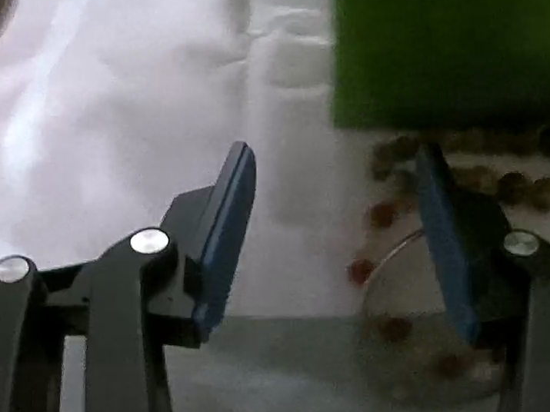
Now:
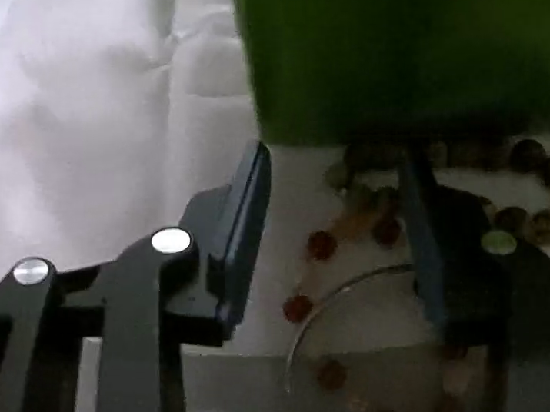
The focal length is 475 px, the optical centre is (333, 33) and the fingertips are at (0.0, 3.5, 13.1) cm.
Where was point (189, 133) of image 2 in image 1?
[266, 118]
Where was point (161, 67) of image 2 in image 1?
[239, 61]
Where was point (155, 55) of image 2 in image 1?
[232, 50]
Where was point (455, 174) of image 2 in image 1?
[492, 158]
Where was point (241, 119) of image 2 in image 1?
[313, 107]
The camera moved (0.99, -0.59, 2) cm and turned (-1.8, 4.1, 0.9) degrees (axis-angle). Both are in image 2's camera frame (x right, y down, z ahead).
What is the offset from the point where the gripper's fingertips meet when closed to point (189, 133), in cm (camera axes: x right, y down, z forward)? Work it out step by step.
Same point in image 1: (266, 118)
Lens distortion: too large to triangulate
Estimated depth ≈ 14.0 cm
Right of the camera ≈ -4.5 cm
Down from the camera ≈ 3.1 cm
Offset = (right, down, depth) - fingertips = (-4.5, 3.1, 14.0) - (0.0, 3.5, 13.1) = (-4.5, -0.4, 0.9) cm
Is that point where the fingertips would close? maybe
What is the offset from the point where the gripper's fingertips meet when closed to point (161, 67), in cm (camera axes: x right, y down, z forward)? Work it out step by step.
Same point in image 1: (239, 61)
Lens distortion: too large to triangulate
Estimated depth ≈ 15.3 cm
Right of the camera ≈ -5.8 cm
Down from the camera ≈ 1.1 cm
Offset = (right, down, depth) - fingertips = (-5.8, 1.1, 15.3) - (0.0, 3.5, 13.1) = (-5.8, -2.4, 2.2) cm
Is that point where the fingertips would close? no
